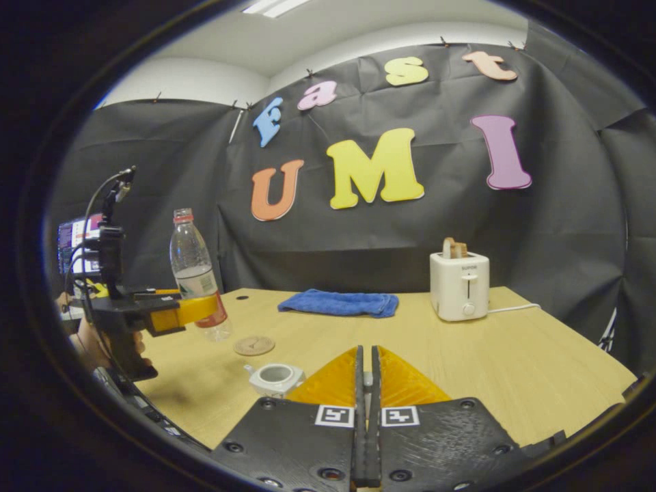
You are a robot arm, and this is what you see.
### Depth of the round coaster @ (255, 344) from the viewer?
roughly 41.2 centimetres

### What distance separates the blue cloth @ (340, 303) from the camera?
roughly 63.8 centimetres

### the spot at (509, 158) further than 17 centimetres from cam
yes

### What distance is the spot at (473, 332) from the camera at?
roughly 33.7 centimetres

### How far do you reckon the round coaster @ (255, 344) is from the white toaster @ (458, 285)?
roughly 46.7 centimetres

### What distance is the white teapot @ (259, 376) from the camera at?
roughly 21.0 centimetres

